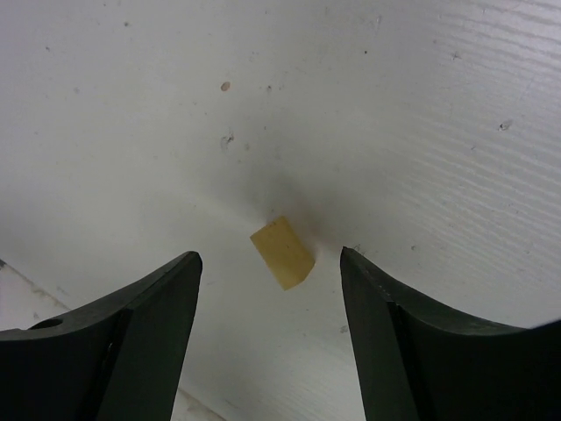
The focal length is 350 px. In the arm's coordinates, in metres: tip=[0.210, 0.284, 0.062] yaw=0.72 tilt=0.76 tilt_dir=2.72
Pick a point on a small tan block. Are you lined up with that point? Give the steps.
Small tan block: pixel (277, 243)
Going straight down, the gripper lands at: (296, 238)
Error right in the picture ≈ -0.008 m
Error up in the picture ≈ -0.001 m
Picture right, in the arm's axes = (cos(yaw), sin(yaw)) = (cos(0.72), sin(0.72)) = (0.752, 0.659)
Picture up, in the arm's axes = (-sin(yaw), cos(yaw)) = (-0.659, 0.752)
Move = error right · picture right + error up · picture up = -0.008 · (0.752, 0.659) + (-0.001) · (-0.659, 0.752) = (-0.005, -0.006) m
New position = tip + move = (0.210, 0.284) + (-0.005, -0.006) = (0.205, 0.278) m
Distance to move = √((-0.005)² + (-0.006)²) = 0.008 m
Lined up (within 0.02 m)? 0.008 < 0.02, so yes
